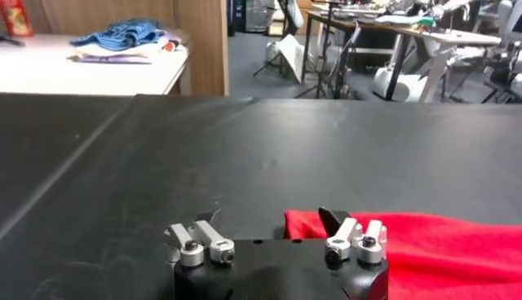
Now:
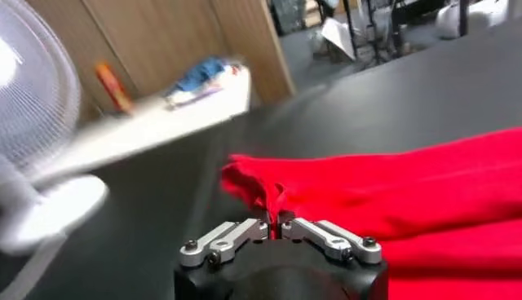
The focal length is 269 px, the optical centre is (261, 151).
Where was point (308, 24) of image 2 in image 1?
[270, 32]
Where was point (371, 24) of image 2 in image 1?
[322, 57]
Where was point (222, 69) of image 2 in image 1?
[154, 39]
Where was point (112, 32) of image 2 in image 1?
out of view
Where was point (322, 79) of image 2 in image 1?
[265, 89]
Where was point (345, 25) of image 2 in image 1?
[302, 47]
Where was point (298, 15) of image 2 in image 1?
[265, 20]
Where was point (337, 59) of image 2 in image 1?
[285, 76]
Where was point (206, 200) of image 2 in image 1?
[46, 192]
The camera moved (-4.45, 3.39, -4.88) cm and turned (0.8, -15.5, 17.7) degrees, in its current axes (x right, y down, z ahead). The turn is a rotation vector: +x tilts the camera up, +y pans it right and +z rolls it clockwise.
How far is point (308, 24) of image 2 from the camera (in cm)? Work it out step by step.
In image 1: (270, 32)
Lens distortion: small
With the camera's turn undone = (270, 32) rotated by (-0.8, 15.5, -17.7) degrees = (306, 25)
Shift in x = 306 - 308 = -2 px, too small to triangulate
Depth by eye ≈ 544.3 cm
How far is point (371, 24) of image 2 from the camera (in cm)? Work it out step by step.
In image 1: (322, 57)
Lens distortion: small
With the camera's turn undone = (322, 57) rotated by (-0.8, 15.5, -17.7) degrees = (368, 26)
Shift in x = 368 - 371 = -3 px, too small to triangulate
Depth by eye ≈ 203.3 cm
